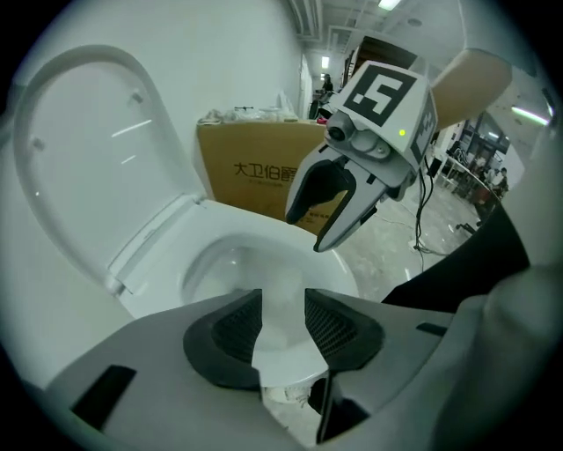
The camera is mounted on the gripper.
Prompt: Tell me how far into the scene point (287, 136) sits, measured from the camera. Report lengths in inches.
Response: Approx. 19.7 inches.

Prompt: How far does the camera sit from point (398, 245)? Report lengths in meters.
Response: Approx. 0.855 meters.

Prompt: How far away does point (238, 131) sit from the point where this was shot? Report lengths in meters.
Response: Approx. 0.525 meters.

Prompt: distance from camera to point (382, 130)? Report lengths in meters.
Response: Approx. 0.072 meters.

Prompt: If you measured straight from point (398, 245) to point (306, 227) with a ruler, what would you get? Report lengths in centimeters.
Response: Approx. 78.4 centimeters.

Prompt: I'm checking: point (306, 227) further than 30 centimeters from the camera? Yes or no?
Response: Yes.

